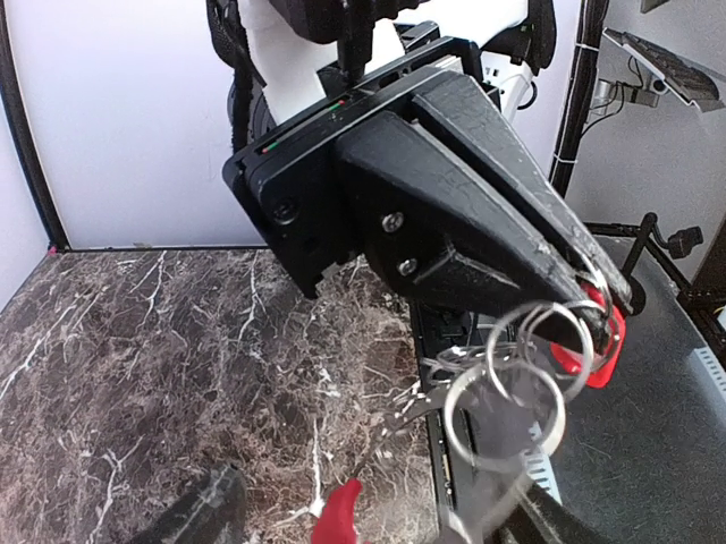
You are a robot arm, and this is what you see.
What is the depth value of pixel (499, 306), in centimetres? 10.2 cm.
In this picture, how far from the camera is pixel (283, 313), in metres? 0.516 m.
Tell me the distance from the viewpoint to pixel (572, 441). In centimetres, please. 35.2 cm.
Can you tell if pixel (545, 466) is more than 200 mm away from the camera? Yes.
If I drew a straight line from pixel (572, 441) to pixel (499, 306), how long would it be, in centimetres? 36.3 cm.
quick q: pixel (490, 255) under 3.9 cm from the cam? No.
